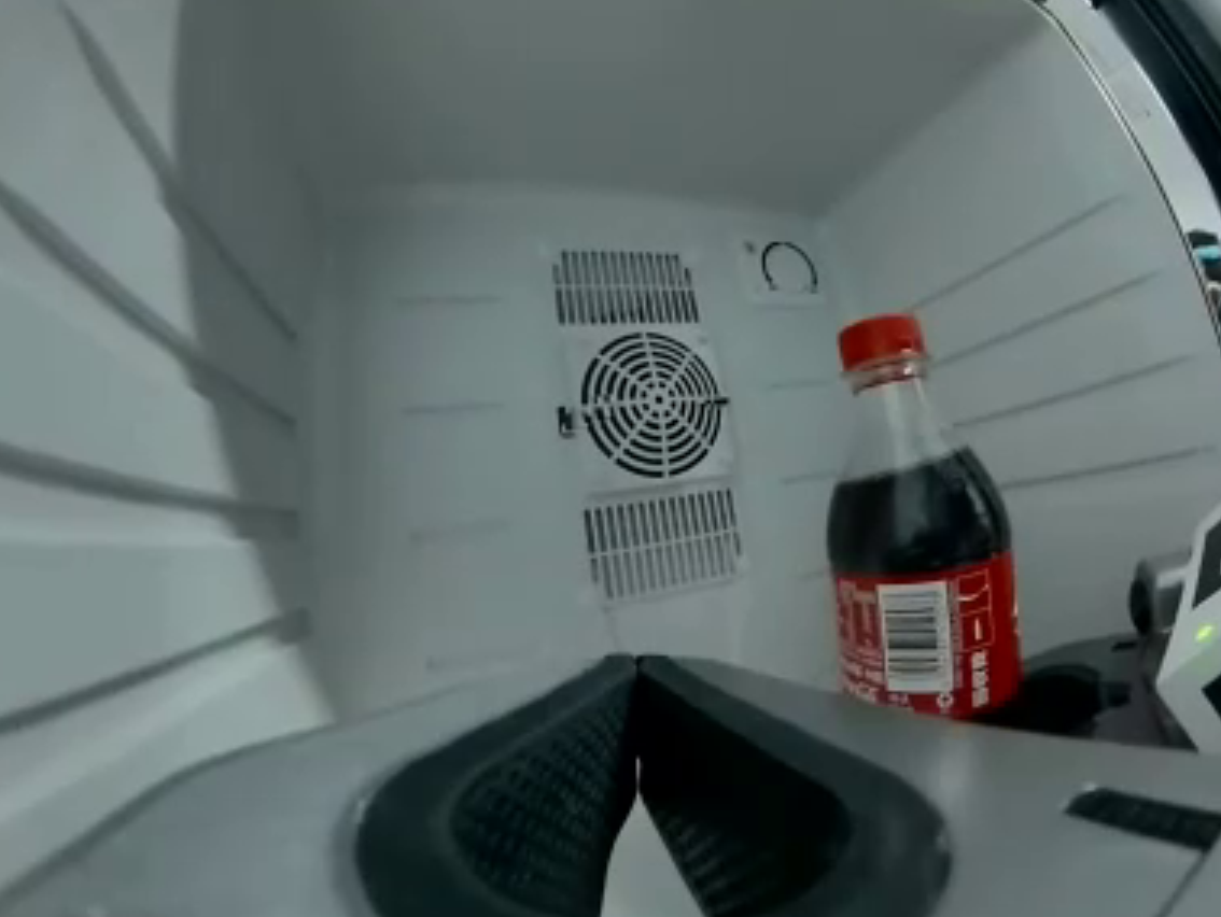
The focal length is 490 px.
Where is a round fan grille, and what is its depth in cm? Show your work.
Position in the image: (647, 392)
Edges: (652, 334), (652, 476)
Size in pixels = 476 − 334 = 142 px
Physical size ≈ 8.2 cm
Depth = focal length × physical size / size in pixels = 490 × 8.2 / 142 = 28.3 cm
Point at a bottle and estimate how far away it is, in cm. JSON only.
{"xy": [922, 527], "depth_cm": 13.3}
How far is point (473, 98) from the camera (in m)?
0.203
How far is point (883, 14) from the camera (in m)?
0.175
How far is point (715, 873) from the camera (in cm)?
6.8
